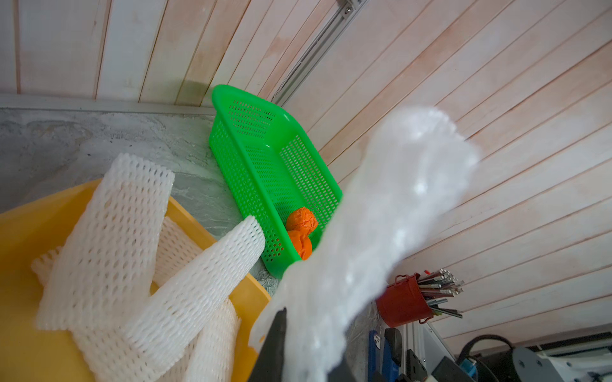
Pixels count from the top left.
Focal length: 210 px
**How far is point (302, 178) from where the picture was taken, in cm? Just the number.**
54.5

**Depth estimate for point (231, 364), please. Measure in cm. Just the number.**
23.0

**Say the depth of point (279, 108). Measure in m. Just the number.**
0.511

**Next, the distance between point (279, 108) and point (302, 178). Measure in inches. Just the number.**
6.5

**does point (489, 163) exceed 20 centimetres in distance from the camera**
yes

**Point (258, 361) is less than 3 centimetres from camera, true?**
no

